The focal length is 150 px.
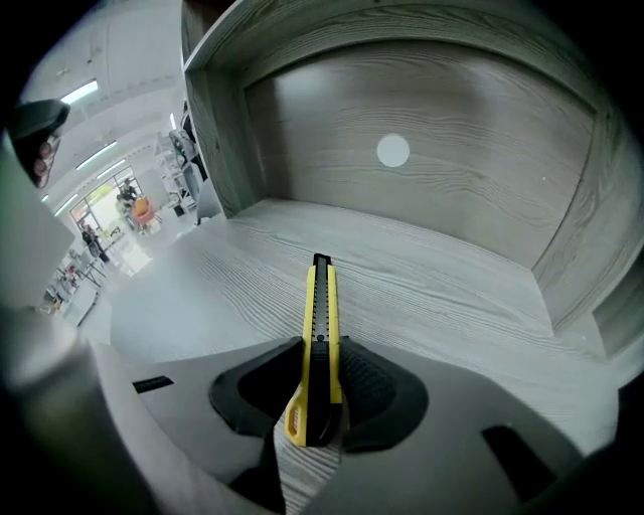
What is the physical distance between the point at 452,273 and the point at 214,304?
287mm

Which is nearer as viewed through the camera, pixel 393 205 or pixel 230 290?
pixel 230 290

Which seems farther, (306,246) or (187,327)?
(306,246)

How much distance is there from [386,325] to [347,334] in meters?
0.036

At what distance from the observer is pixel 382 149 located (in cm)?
19.2

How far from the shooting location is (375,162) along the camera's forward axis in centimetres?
21.0

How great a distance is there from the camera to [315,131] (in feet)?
0.725

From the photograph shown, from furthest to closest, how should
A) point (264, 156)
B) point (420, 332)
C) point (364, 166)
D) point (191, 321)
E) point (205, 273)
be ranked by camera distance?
point (264, 156)
point (364, 166)
point (205, 273)
point (191, 321)
point (420, 332)

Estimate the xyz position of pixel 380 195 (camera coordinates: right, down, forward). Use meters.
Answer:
(0.100, -0.112, 0.242)

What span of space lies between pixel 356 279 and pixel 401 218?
0.160 m

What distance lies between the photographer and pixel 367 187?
0.245 meters

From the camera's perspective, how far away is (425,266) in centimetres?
16.7

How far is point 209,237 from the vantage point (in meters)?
0.263

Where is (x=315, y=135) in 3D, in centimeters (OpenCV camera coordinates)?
(-1.4, -22.3, 22.6)

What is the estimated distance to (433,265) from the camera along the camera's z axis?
0.548 feet

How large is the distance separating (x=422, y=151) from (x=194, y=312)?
14.24 inches

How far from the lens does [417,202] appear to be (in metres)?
0.213
